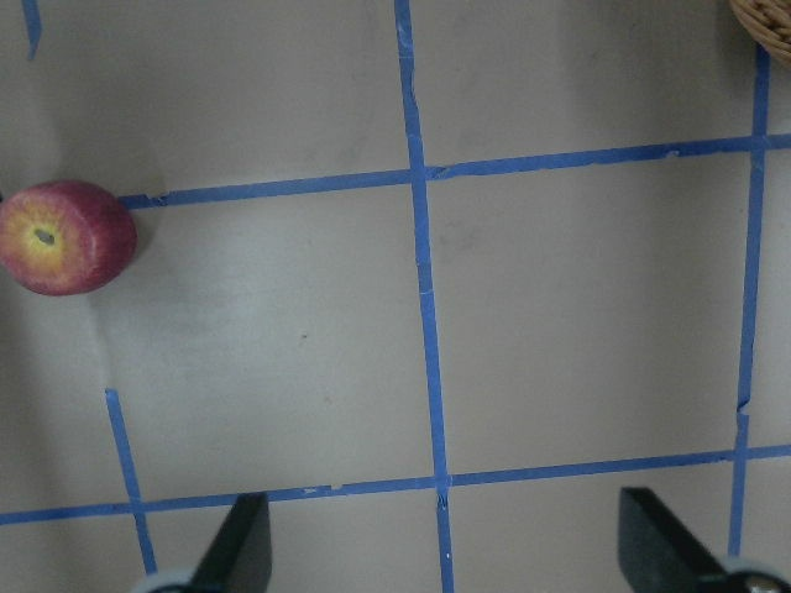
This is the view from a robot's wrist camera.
<question>How far ahead of the fingertips is the red apple at <67, 234>, measured along the gripper's pointing direction? Report lengths in centimetres. No need to be exact. Leave out the unit.</question>
<answer>19</answer>
<question>Alignment to the red apple at <67, 234>, two components please: lateral and vertical. Report lengths in centimetres. No need to be exact. Leave out the unit. Use signs: + is right and down.</question>
<answer>[-21, -7]</answer>
